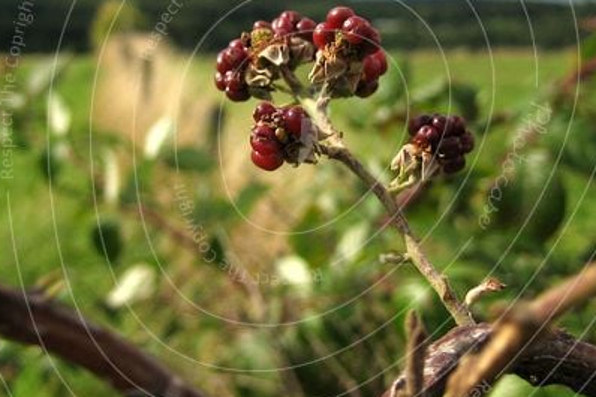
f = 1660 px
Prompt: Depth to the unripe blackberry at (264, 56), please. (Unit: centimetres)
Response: 20.0cm.

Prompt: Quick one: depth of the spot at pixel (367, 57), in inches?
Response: 8.0in.

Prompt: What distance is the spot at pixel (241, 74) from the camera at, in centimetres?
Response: 20.4cm.

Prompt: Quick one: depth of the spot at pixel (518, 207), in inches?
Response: 13.1in.

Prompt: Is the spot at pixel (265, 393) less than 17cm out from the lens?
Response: No.

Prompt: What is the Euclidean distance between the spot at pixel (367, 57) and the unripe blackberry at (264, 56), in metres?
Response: 0.013m.

